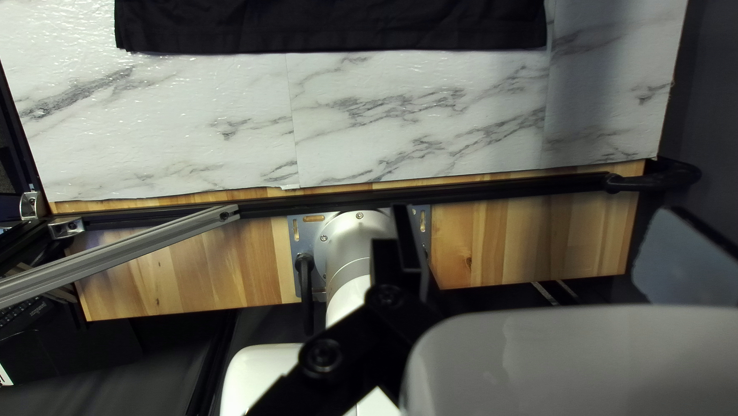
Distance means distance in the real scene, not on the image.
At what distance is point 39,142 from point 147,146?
12.0 cm

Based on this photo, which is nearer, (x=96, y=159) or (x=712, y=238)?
(x=712, y=238)

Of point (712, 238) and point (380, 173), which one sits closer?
point (712, 238)

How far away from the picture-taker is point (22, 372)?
79.5 centimetres

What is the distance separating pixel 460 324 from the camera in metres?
0.079

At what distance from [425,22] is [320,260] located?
1.044 ft

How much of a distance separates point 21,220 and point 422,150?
1.623 feet

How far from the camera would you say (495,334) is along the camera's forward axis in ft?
0.251

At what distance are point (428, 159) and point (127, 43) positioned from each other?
36.5 centimetres

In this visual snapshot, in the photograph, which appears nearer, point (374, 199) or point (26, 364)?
point (374, 199)

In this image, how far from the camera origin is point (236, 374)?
29.7 centimetres

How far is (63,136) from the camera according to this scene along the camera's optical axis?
0.478 meters

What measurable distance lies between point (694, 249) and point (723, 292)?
1.5 centimetres

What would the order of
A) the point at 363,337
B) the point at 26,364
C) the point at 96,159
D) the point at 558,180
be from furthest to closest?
the point at 26,364 > the point at 558,180 > the point at 96,159 > the point at 363,337

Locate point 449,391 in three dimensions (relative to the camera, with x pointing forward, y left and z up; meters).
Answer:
(0.068, -0.013, -0.029)

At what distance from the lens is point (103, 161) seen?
0.492m

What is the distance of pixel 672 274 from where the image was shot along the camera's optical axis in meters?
0.138

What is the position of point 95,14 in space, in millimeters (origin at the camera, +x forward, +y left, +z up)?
(440, 290, 205)

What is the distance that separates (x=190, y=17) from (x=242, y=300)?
359mm

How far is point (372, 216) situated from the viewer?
1.716 feet

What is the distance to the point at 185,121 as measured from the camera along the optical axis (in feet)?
1.600

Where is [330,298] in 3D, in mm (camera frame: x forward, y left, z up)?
(426, 39, -91)

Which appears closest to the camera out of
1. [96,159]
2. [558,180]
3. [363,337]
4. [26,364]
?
[363,337]
